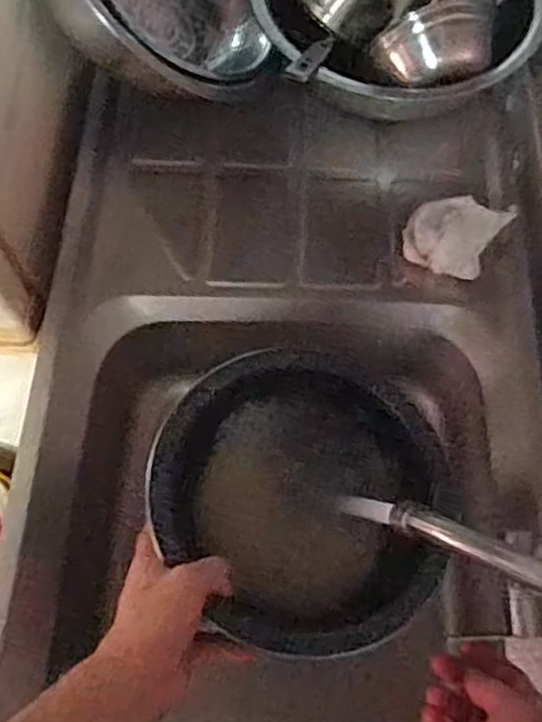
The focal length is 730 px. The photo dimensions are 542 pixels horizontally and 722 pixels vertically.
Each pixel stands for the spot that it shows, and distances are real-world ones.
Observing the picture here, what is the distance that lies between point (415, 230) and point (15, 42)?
453 millimetres

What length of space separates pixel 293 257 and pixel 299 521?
11.59 inches

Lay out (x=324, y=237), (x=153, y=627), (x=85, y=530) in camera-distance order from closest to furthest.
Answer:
(x=153, y=627)
(x=85, y=530)
(x=324, y=237)

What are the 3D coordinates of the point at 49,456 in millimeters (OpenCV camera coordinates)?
(-214, 92, 722)

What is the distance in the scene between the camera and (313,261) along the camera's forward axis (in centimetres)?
79.2

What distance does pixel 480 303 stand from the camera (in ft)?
2.579

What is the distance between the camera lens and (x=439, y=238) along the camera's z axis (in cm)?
75.0

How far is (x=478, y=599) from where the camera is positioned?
715 millimetres

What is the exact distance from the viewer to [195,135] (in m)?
0.849

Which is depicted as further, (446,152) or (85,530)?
(446,152)

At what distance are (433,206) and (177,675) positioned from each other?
530 millimetres

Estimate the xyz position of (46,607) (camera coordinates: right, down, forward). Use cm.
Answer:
(-20.0, 21.9, 67.5)

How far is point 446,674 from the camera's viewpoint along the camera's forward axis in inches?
21.49

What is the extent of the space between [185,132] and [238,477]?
1.413 feet

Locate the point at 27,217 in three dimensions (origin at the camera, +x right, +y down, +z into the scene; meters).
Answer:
(-0.264, -0.157, 0.791)

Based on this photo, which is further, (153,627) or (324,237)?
(324,237)

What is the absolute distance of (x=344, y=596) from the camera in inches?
24.94

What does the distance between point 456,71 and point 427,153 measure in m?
0.109

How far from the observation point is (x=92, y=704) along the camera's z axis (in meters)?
0.435

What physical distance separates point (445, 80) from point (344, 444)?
414 millimetres

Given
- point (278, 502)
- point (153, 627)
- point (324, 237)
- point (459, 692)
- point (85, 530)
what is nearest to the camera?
point (153, 627)

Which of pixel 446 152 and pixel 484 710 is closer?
pixel 484 710

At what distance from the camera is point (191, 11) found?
2.873 ft
